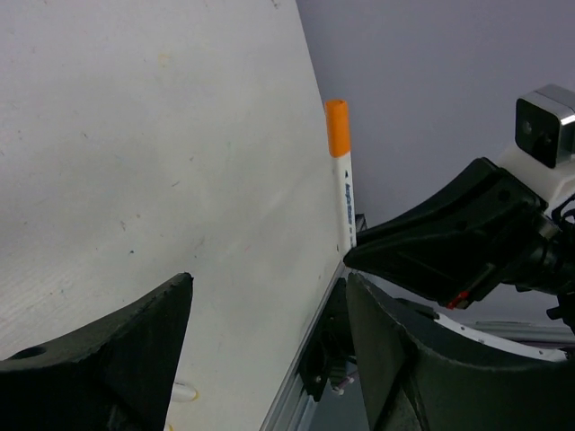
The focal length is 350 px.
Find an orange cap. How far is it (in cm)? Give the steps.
Position in the image: (339, 127)
Endpoints: (335, 100), (341, 156)
Size in pixels = √((341 − 335)² + (156 − 100)²) = 56 px
Actual size ≈ 3.1 cm
Distance = focal length × actual size / size in pixels = 350 × 3.1 / 56 = 19.4 cm
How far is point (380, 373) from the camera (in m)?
0.098
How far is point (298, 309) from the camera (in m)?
0.478
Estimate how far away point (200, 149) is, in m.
0.331
